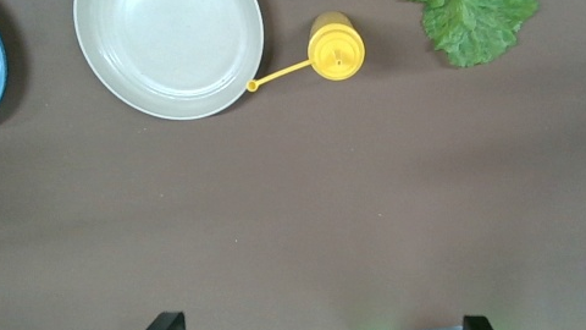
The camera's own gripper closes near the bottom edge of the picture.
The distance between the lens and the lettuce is 504 mm.
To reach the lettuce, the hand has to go right.
